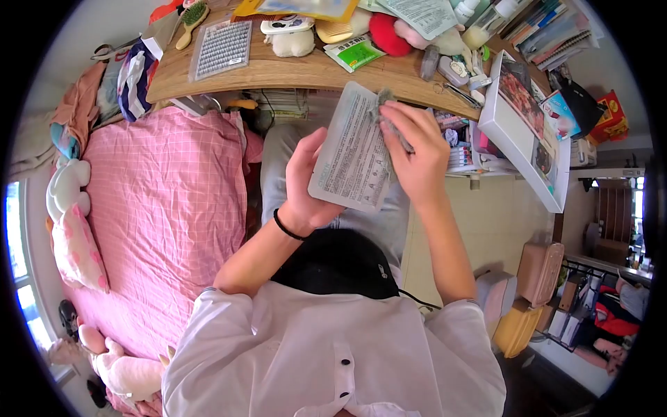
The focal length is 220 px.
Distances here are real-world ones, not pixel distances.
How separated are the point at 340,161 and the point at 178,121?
18.73 inches

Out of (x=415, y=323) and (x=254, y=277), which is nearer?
(x=415, y=323)

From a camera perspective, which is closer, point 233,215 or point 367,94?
point 367,94

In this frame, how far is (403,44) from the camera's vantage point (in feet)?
0.793

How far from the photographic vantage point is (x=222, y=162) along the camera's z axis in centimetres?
48.5

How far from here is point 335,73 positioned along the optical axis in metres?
0.268

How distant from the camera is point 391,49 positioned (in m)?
0.250

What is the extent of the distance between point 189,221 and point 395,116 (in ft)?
1.653

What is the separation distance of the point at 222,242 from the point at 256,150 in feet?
0.933

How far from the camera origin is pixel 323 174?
24.2 centimetres

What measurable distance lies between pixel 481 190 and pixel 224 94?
1503mm

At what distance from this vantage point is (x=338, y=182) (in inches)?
9.95

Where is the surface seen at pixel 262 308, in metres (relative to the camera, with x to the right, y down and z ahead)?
(-0.127, 0.177, 0.338)

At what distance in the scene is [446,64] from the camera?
26.1 cm

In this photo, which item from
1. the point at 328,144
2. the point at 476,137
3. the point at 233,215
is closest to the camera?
the point at 328,144

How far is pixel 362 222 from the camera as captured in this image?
0.456 meters

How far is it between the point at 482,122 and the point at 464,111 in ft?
0.117

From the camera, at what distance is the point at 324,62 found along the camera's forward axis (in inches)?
10.48

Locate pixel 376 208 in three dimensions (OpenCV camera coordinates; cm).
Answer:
(5.6, -0.2, 28.2)

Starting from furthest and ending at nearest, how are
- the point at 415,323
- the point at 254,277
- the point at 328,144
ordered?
1. the point at 254,277
2. the point at 415,323
3. the point at 328,144

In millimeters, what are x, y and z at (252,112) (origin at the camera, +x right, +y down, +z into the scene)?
(-339, -403, 783)

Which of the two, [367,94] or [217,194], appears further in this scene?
[217,194]

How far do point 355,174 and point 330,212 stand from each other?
0.057 metres
